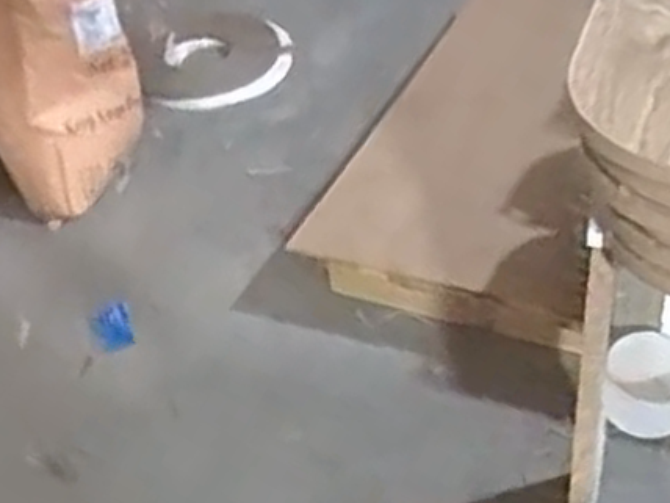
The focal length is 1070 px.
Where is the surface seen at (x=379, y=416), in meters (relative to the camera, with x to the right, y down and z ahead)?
(0.079, 0.293, 1.880)

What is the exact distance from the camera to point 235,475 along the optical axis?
1.863m

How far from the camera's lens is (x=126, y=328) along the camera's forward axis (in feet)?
6.903

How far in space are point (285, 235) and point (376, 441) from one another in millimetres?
568

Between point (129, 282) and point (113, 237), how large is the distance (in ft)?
0.665

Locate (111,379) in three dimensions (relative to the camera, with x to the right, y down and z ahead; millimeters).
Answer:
(-422, 246, 2046)

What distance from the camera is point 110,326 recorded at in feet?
6.910

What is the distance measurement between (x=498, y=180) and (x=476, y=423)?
1.720ft

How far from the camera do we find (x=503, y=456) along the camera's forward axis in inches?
68.71

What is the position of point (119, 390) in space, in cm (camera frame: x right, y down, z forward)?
(-40.3, 26.4, 202.1)

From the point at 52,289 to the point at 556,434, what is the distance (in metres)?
1.109

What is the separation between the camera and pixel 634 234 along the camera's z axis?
0.814 m

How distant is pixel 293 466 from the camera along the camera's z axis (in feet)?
6.083

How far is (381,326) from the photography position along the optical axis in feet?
6.813

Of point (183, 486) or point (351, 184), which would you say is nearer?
point (183, 486)

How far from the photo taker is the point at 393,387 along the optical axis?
75.11 inches

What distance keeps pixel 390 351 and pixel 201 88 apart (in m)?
1.218

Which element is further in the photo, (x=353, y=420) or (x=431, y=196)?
(x=431, y=196)

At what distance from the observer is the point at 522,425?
5.832ft

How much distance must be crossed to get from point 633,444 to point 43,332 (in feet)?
3.782
